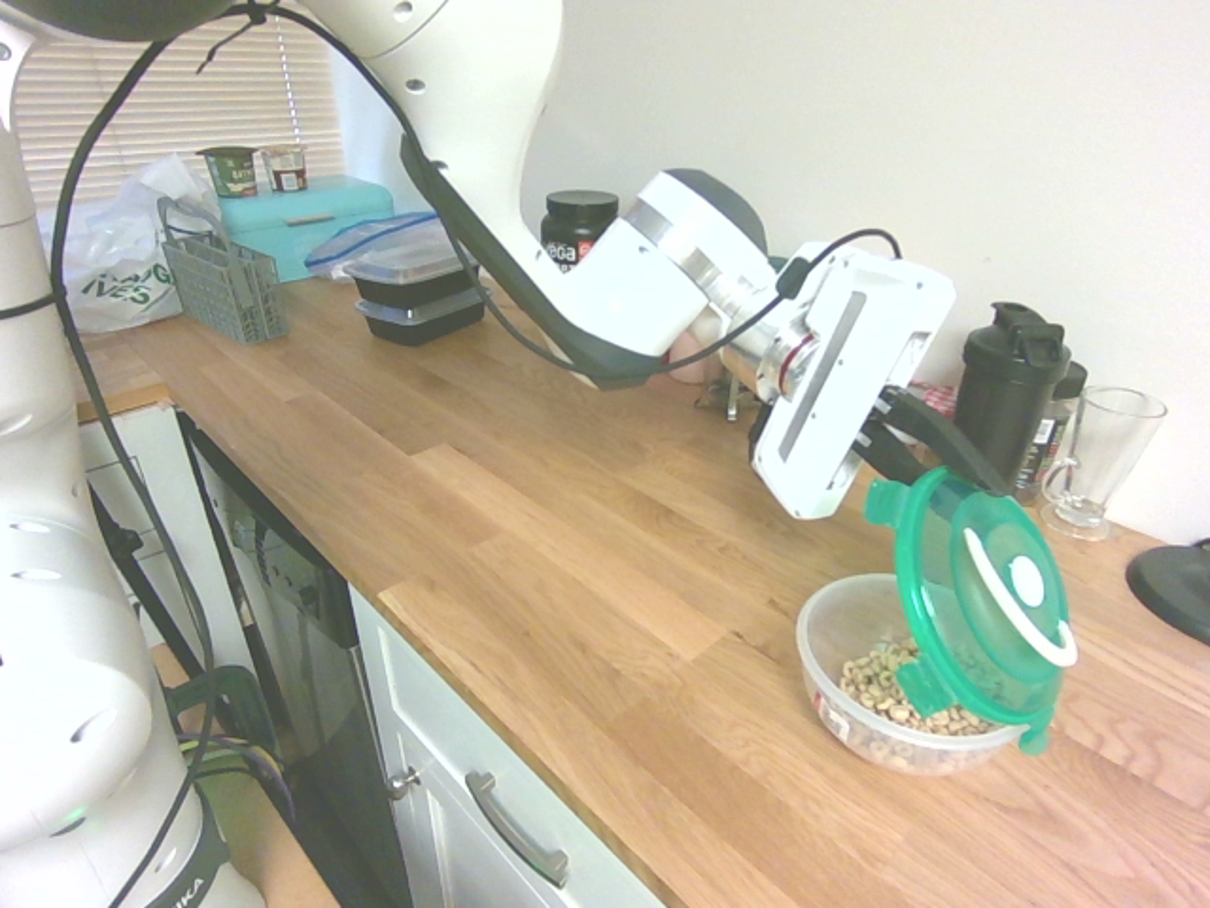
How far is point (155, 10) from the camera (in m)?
0.24
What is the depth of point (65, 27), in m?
0.27
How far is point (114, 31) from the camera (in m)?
0.25
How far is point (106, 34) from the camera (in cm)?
25.5
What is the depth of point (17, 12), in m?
0.27
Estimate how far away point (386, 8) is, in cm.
34.0
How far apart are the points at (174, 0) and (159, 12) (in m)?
0.006
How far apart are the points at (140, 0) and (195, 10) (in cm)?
1.7
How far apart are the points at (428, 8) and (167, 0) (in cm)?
13.1
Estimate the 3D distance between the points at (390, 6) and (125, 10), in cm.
13.1
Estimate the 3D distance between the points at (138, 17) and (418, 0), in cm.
13.4
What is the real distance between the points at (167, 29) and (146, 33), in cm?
0.7
